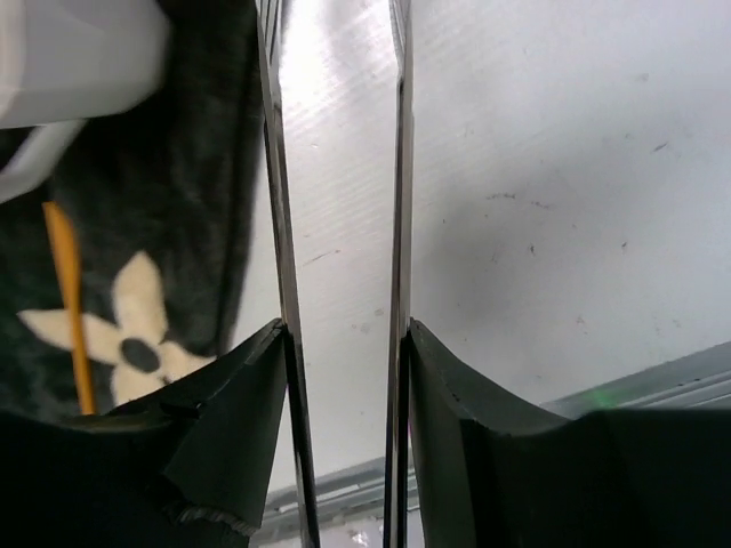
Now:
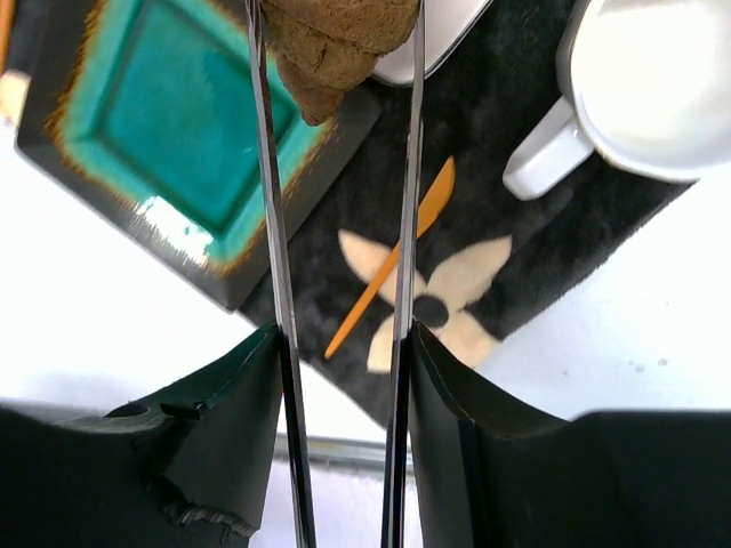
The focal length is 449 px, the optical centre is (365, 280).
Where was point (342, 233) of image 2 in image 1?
[23, 314]
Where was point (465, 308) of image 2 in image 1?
[165, 338]
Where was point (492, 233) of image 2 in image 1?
[125, 255]
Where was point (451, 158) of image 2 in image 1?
[47, 201]
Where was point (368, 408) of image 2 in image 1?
hidden
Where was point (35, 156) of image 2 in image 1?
out of view
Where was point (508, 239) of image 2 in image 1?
[142, 254]
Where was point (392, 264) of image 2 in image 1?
[78, 322]
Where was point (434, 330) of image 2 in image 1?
[157, 371]
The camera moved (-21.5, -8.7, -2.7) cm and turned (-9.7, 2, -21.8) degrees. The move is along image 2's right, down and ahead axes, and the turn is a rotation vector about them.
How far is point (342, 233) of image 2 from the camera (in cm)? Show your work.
Same point in image 1: (23, 314)
Lens distortion: small
Without the rotation = (23, 314) rotated by (9.7, -2, 21.8) degrees = (16, 99)
Shift in x = 16 - 342 = -326 px
Pixels from centre = 16 - 365 = -349 px
Depth = (focal length * move right - pixels from centre * move ahead) / shift = (449 * (-21.5) - (-349) * (-2.7)) / (-326) = (-9653.5 - 942.3) / (-326) = -10595.8 / (-326) = 32.5 cm
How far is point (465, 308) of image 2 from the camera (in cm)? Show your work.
Same point in image 1: (165, 338)
Lens distortion: small
Without the rotation = (165, 338) rotated by (9.7, -2, 21.8) degrees = (152, 181)
Shift in x = 152 - 465 = -313 px
Pixels from centre = 152 - 365 = -213 px
Depth = (focal length * move right - pixels from centre * move ahead) / shift = (449 * (-21.5) - (-213) * (-2.7)) / (-313) = (-9653.5 - 575.1) / (-313) = -10228.6 / (-313) = 32.7 cm
